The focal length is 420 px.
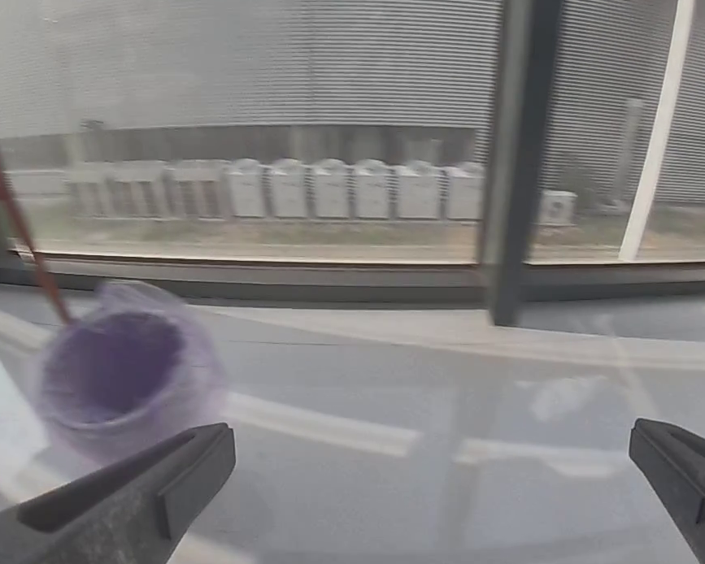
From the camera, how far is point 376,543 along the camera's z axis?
57.5 centimetres

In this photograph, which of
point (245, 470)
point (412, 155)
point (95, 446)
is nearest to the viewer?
point (95, 446)

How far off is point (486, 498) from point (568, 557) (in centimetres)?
15.5

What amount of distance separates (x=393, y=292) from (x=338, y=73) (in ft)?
1.71

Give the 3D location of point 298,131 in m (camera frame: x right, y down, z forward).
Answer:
(-0.133, -0.342, 0.935)

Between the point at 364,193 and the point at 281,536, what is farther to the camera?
the point at 364,193

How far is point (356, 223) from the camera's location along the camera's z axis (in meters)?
1.05

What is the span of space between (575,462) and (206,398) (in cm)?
58.8

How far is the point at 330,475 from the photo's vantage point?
67.1cm

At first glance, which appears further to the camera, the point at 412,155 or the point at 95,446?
the point at 412,155

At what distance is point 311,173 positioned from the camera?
0.99 m

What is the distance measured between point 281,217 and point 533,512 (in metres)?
0.85

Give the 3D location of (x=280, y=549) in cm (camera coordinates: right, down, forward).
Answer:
(-11.6, 39.0, 57.4)

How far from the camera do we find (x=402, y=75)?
0.82 meters

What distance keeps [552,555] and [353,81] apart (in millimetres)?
945

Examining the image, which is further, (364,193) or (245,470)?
(364,193)

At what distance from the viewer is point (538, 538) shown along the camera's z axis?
54.2 cm

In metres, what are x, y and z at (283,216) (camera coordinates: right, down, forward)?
(-0.179, -0.164, 1.075)

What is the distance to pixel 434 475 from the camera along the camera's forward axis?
25.86 inches

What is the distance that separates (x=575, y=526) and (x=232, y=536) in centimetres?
51.3

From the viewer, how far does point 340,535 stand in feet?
1.93

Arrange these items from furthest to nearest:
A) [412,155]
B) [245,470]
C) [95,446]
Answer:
[412,155] > [245,470] > [95,446]

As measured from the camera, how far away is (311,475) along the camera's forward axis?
0.67m
